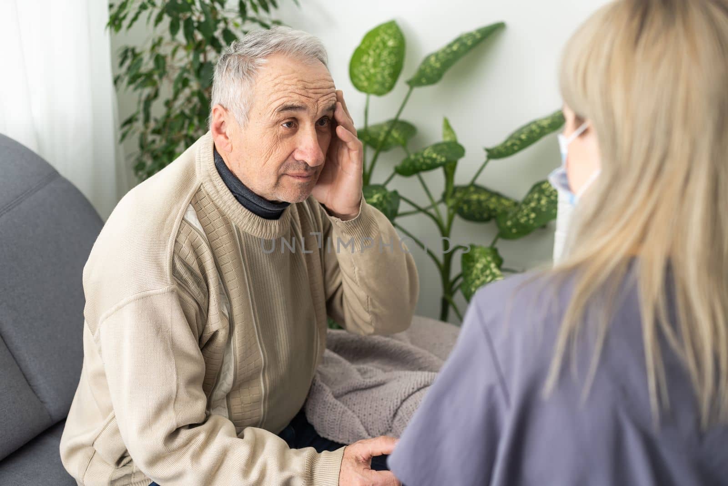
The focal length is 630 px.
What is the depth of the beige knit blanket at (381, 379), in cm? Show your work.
Edge pixels: (308, 421), (458, 328)
Real size ≈ 41.1 cm
Size in the image = √((458 − 308)² + (421 − 328)²) = 176 px
Depth = focal length × real size ÷ size in the image = 630 × 41.1 ÷ 176 = 147.1 cm
